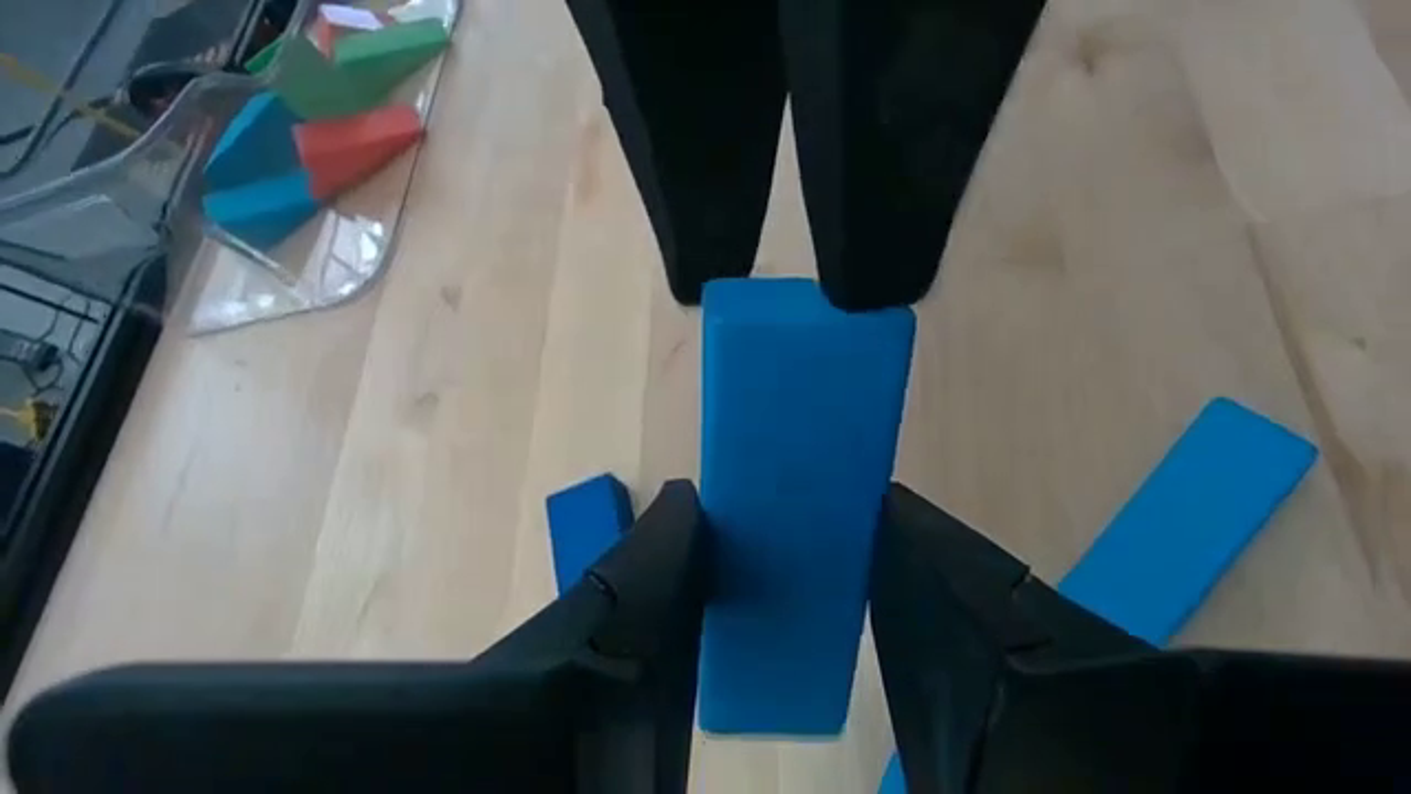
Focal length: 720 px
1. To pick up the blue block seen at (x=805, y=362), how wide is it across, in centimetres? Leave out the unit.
2.3
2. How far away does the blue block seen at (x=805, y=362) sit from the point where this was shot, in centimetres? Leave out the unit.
8.6
